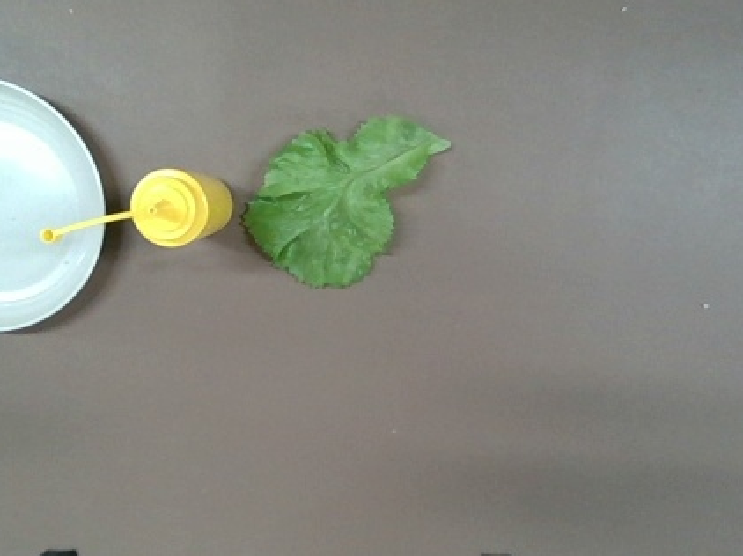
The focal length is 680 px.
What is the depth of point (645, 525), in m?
0.606
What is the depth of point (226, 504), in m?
0.603
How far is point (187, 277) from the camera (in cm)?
56.8
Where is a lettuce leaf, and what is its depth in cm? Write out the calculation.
Pixel: (319, 215)
Opposite edges: (287, 270), (382, 118)
Apparent size = sqrt((382 - 287)^2 + (270 - 118)^2) = 179 px
True size ≈ 14.2 cm
Distance from the camera = focal length * true size / apparent size = 680 * 14.2 / 179 = 53.9 cm
